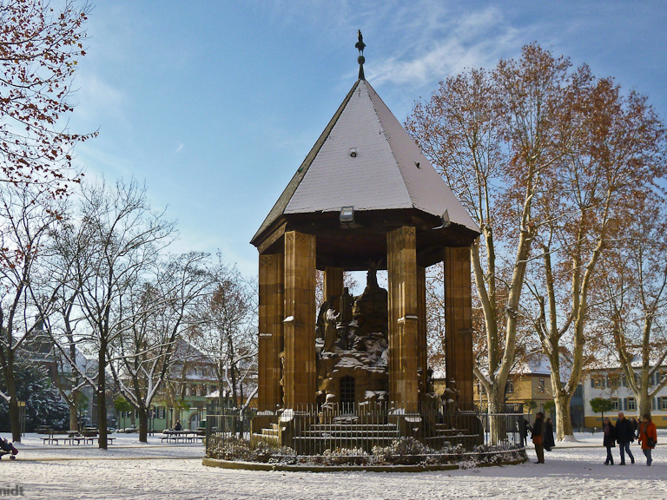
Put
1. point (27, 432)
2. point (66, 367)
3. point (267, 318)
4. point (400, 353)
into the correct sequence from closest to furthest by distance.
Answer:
1. point (400, 353)
2. point (267, 318)
3. point (27, 432)
4. point (66, 367)

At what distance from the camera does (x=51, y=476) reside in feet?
51.4

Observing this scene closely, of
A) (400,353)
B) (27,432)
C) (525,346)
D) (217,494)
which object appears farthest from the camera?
(27,432)

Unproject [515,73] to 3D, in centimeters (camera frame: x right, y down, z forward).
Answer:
(694, -674, 2817)

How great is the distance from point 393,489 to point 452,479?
81.3 inches

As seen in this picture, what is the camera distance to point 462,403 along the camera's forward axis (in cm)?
2049

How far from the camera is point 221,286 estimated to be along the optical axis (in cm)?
3835

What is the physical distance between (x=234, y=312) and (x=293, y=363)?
23826 mm

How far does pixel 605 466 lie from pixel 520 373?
20988 mm

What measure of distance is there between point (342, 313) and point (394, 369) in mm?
3003

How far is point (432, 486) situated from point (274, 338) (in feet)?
29.5

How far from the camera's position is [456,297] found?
2095 cm

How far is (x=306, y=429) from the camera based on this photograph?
17.9 meters

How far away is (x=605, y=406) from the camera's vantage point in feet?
215

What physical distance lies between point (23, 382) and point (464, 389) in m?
39.7

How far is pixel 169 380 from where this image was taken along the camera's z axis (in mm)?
49804

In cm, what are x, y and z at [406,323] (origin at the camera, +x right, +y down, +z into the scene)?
(179, 181, 1826)

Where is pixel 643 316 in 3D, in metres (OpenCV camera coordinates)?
(15.91, 3.41, 37.70)

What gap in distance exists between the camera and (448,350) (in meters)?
20.9

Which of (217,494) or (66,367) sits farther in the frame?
(66,367)

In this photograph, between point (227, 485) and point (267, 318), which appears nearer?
point (227, 485)

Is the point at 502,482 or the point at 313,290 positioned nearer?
the point at 502,482

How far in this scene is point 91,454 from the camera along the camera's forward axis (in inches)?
1036
